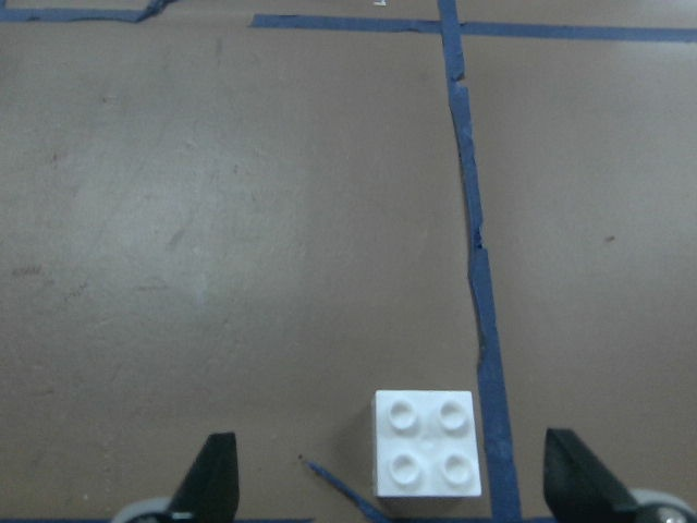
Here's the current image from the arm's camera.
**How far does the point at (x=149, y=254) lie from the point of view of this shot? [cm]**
Roughly 20.8 cm

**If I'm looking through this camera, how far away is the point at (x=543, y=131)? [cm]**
Roughly 24.3 cm

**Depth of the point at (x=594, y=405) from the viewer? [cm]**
Roughly 18.9 cm

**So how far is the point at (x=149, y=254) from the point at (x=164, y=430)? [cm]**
Roughly 7.1 cm

